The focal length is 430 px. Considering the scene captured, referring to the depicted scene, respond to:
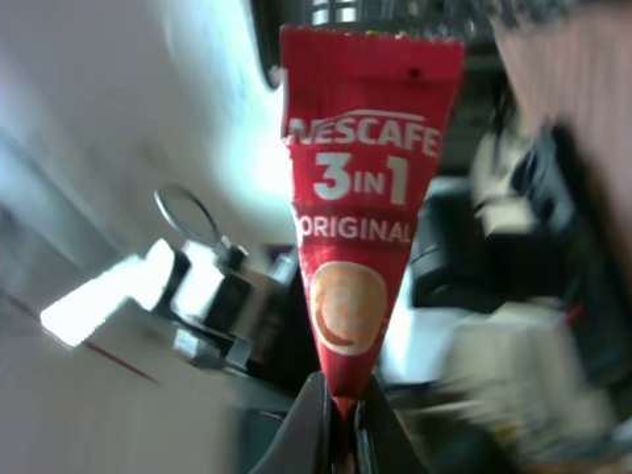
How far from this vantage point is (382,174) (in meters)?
0.077

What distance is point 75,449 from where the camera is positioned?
282.5 cm

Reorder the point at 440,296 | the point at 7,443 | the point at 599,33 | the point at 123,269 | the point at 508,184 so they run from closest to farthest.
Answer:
the point at 440,296, the point at 599,33, the point at 508,184, the point at 7,443, the point at 123,269

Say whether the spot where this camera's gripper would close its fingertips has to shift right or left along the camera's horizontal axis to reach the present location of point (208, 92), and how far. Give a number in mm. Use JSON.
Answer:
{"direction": "left", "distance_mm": 663}

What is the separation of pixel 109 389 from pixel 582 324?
11.261 ft

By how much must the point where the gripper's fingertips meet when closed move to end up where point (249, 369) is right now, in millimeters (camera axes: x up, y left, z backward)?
(-63, 55, -225)

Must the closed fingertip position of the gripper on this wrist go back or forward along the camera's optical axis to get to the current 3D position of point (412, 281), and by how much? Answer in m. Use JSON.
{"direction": "forward", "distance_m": 0.218}

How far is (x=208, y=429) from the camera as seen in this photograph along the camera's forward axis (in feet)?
11.389

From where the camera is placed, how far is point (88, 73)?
2.511 metres

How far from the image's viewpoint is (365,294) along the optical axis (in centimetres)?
7.8

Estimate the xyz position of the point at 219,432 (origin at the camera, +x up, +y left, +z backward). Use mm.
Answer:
(-1582, 775, -3501)

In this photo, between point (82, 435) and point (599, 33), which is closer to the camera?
point (599, 33)

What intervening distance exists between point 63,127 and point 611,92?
9.956 feet

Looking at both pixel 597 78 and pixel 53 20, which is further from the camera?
pixel 53 20

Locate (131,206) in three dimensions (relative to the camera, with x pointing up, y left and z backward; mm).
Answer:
(226, 1344, -3206)

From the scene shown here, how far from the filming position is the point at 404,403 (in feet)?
1.539

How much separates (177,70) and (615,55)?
8.584 ft

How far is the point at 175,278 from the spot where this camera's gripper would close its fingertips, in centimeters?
24.9

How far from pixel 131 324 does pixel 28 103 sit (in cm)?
175.1

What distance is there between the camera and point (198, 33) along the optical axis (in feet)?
7.911

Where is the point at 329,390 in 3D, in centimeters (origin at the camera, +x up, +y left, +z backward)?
(-2.8, -0.3, -7.9)

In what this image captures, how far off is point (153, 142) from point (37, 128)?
634mm

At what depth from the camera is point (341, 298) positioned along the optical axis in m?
0.078

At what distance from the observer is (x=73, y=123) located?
270.4 centimetres

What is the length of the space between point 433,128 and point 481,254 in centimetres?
26.1

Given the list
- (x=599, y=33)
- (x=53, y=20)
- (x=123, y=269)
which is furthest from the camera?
(x=123, y=269)

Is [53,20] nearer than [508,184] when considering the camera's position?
No
